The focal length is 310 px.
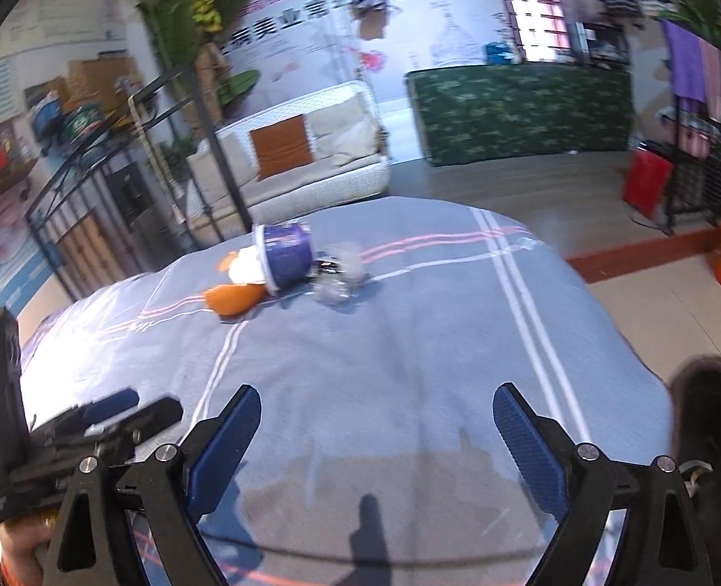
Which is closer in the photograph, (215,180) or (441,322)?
(441,322)

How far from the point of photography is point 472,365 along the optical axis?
0.708 feet

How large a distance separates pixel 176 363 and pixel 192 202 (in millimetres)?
1593

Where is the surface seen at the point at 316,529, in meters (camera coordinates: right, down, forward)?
(-0.028, 0.135, 0.143)

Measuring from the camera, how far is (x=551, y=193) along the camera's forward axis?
1.415m

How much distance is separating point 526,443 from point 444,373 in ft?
0.466

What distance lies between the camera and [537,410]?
165 mm

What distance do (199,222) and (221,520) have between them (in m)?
1.659

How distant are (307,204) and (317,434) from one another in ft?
4.400

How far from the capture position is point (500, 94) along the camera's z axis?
1726mm

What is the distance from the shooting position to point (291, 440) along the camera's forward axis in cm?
20.6

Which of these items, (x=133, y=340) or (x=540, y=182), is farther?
(x=540, y=182)

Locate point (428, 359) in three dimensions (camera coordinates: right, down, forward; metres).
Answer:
(0.052, 0.051, 0.236)

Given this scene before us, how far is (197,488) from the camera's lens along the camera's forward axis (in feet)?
0.195

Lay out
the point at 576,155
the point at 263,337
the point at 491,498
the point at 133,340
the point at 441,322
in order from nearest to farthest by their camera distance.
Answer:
the point at 491,498 < the point at 441,322 < the point at 263,337 < the point at 133,340 < the point at 576,155

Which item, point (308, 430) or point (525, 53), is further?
point (525, 53)

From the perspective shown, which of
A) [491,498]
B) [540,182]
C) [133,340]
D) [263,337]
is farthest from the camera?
[540,182]

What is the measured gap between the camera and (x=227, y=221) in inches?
58.35

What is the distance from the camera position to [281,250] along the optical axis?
0.340m

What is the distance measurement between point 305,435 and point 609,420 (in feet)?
0.673

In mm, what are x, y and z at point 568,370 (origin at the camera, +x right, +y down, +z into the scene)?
(143, 53, 178)

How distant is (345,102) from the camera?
5.174 feet

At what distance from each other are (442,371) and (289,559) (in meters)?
0.167
